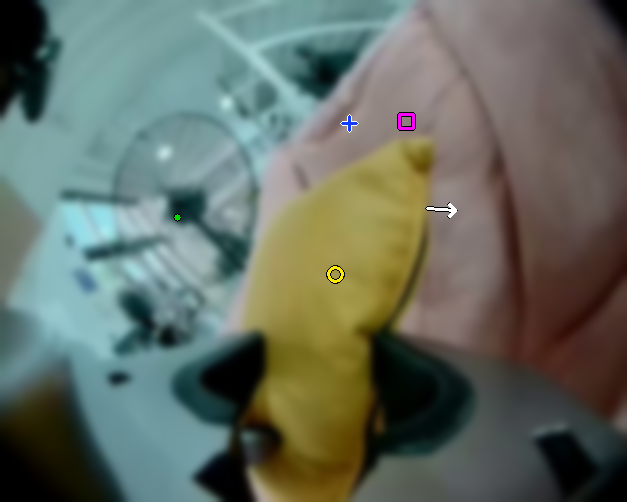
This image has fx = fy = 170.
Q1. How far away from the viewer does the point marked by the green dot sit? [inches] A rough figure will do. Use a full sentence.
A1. Relative to the camera, the point marked by the green dot sits at a depth of 24 inches.

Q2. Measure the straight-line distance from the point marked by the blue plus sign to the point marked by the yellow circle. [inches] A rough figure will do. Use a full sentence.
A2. The real-world distance between the point marked by the blue plus sign and the point marked by the yellow circle is approximately 10 inches.

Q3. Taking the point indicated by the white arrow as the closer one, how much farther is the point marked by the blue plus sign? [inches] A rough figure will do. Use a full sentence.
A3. The range offset of the point marked by the blue plus sign beyond the point indicated by the white arrow is 3 inches.

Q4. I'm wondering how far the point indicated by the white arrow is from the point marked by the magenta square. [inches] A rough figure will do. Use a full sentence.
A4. Between the point marked by the magenta square and the point indicated by the white arrow, the distance is 5 inches.

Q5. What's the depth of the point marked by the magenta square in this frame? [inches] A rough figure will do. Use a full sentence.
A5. The point marked by the magenta square has a depth from the camera of 6 inches.

